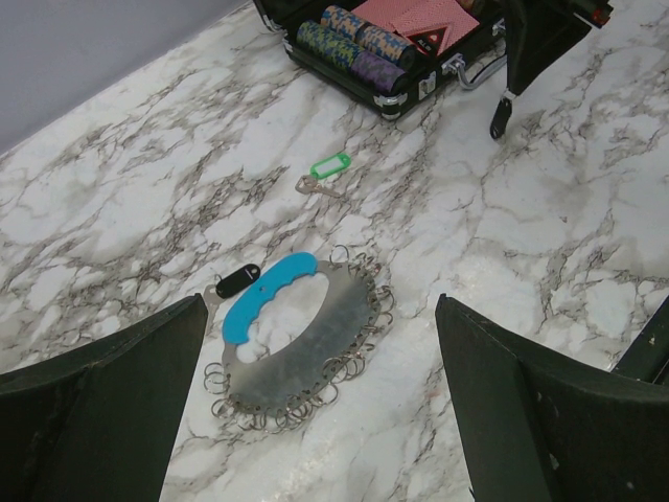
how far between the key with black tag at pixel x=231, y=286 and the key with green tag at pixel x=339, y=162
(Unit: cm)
18.7
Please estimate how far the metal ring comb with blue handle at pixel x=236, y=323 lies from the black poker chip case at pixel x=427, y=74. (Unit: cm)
35.0
